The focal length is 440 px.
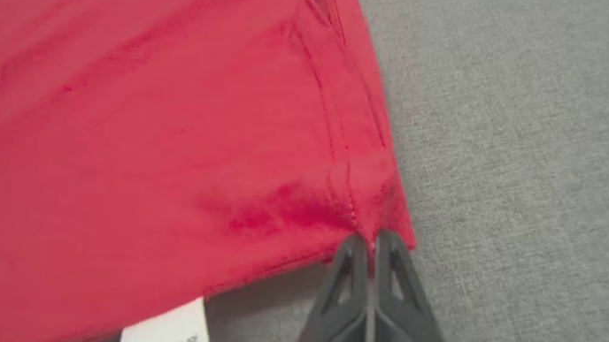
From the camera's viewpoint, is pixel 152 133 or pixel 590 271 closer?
pixel 590 271

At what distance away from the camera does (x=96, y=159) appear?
0.614ft

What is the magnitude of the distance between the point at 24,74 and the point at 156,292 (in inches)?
6.01

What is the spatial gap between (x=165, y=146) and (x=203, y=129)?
16mm

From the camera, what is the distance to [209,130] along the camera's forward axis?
0.591ft

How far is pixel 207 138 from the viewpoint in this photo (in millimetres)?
177

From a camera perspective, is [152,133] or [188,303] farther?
[152,133]

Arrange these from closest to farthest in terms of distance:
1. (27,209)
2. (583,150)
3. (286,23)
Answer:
(583,150) → (27,209) → (286,23)

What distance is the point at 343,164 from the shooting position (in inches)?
5.58

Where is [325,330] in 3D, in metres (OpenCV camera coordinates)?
(0.004, 0.027, 0.074)

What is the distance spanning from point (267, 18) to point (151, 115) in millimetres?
68

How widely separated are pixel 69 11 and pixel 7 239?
5.21 inches

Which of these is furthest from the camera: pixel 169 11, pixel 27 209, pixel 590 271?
pixel 169 11

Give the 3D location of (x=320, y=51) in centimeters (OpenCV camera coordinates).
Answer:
(0.7, -5.0, 18.6)

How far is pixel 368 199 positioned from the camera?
0.422 feet

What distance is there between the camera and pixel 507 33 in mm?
185

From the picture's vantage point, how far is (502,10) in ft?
0.64

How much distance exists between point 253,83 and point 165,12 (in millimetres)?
71

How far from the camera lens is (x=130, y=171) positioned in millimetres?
179

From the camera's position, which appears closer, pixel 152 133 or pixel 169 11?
pixel 152 133

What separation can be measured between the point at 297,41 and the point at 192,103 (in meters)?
0.05

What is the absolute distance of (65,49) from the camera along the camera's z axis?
0.769 feet

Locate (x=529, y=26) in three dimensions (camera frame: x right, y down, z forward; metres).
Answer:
(0.100, -0.065, 0.185)
